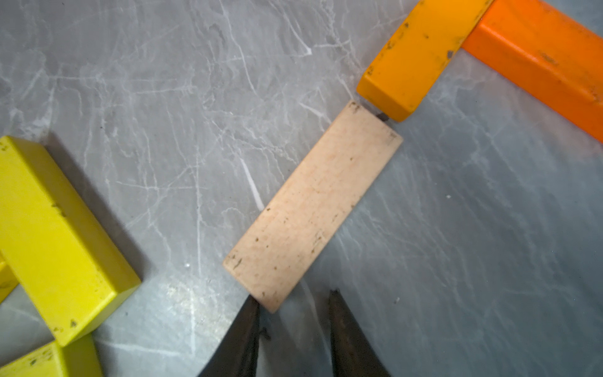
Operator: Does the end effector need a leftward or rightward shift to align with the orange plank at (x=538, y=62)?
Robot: right
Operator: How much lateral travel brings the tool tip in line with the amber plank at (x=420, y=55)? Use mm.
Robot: 60 mm right to line up with the amber plank at (x=420, y=55).
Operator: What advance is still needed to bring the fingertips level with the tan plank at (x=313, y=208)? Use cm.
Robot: Approx. 1.7 cm.
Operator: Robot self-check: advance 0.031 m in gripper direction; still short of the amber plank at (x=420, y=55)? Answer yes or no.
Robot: Yes
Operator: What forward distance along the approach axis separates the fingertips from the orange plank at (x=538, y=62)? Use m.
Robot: About 0.052 m, forward only.
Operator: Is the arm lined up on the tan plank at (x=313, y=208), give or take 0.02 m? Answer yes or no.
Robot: No
